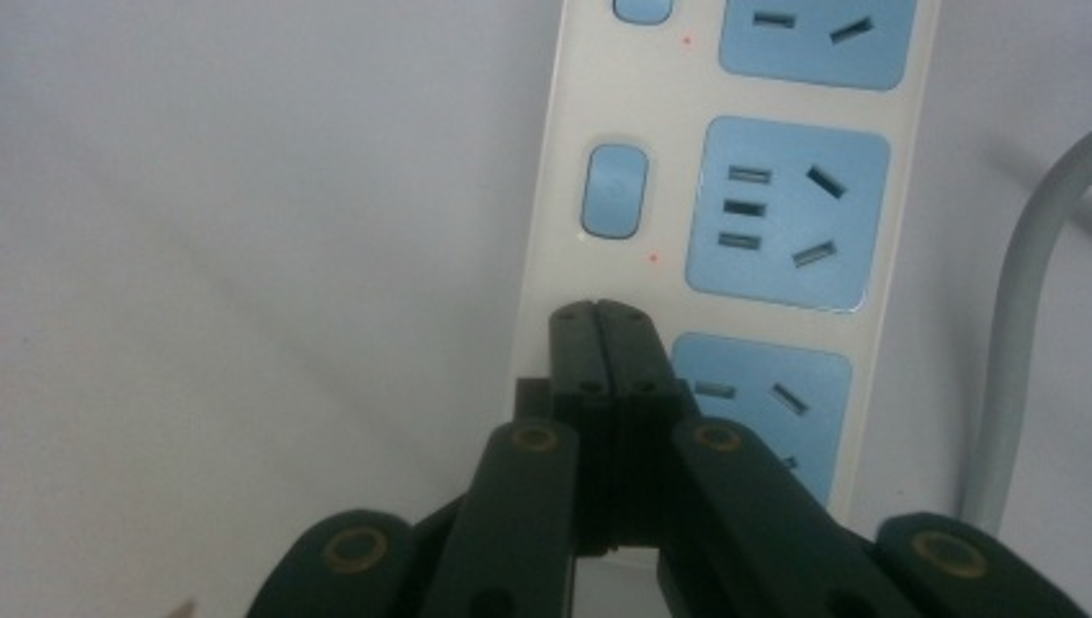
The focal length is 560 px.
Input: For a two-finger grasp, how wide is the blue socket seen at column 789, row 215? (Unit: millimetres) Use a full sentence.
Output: The physical width of the blue socket seen at column 789, row 215 comes out to 34 mm.
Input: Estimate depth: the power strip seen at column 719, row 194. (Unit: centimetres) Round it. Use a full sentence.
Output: The distance between the lens and the power strip seen at column 719, row 194 is 11 cm.
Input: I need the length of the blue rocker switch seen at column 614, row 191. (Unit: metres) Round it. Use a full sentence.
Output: The physical length of the blue rocker switch seen at column 614, row 191 comes to roughly 0.02 m.
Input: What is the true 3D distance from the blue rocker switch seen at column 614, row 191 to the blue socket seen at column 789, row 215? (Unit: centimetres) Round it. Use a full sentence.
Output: The blue socket seen at column 789, row 215 lies at a distance from the blue rocker switch seen at column 614, row 191 of about 3 cm.
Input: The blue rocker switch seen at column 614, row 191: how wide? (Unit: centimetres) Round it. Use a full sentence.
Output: Side to side, the width of the blue rocker switch seen at column 614, row 191 is about 1 cm.
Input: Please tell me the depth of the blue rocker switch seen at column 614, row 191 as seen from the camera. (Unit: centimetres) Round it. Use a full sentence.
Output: The blue rocker switch seen at column 614, row 191 sits 11 cm from the camera.
